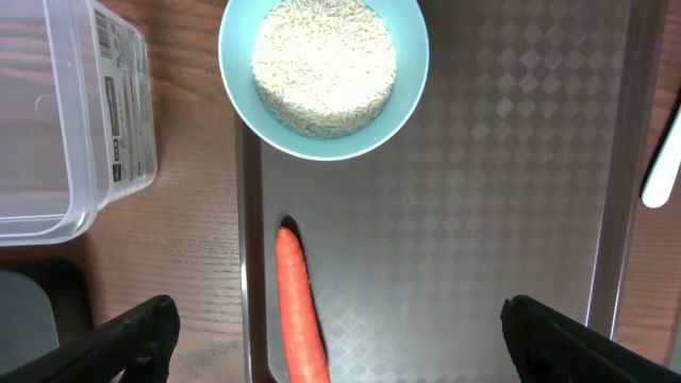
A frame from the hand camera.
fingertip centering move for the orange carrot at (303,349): 2.8 centimetres left; 14.1 centimetres down.
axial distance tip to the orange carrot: 10.3 centimetres.
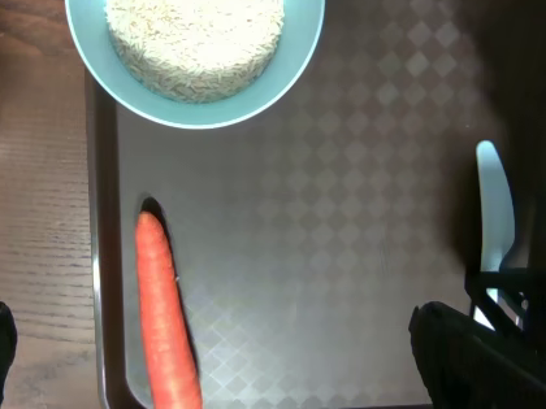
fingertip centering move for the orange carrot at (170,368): 2.7 centimetres left; 14.1 centimetres down.
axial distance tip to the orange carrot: 10.3 centimetres.
